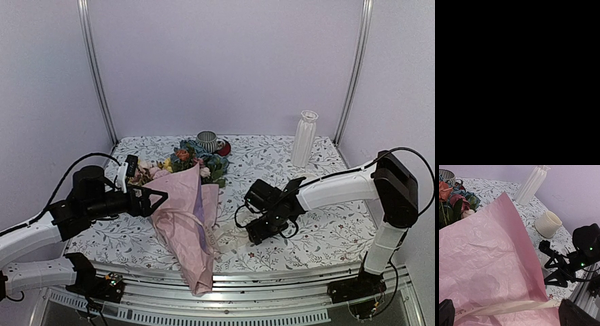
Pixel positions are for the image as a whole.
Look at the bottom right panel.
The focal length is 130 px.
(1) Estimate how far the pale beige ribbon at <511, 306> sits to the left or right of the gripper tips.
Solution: Right by 0.7 centimeters
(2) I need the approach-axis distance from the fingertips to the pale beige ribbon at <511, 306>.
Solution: 5.0 centimeters
